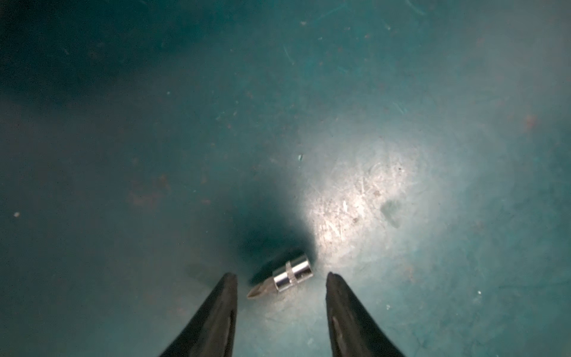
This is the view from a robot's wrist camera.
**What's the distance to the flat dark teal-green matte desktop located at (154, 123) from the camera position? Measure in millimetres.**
roughly 95 millimetres

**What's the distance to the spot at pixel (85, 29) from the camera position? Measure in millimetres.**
roughly 88 millimetres

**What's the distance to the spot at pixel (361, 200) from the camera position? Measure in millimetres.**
roughly 108 millimetres

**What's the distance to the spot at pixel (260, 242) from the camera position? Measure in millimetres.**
roughly 106 millimetres

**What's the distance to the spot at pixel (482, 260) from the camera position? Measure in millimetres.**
roughly 119 millimetres

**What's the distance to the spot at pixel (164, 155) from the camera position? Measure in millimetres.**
roughly 97 millimetres

